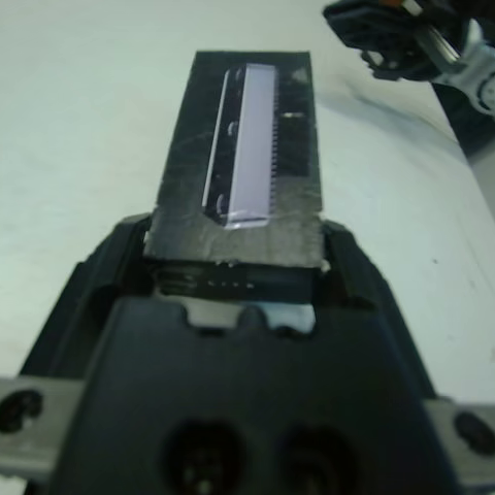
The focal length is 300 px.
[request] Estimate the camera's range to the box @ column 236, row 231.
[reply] ~9.5 cm
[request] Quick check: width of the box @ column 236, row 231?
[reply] ~5.5 cm
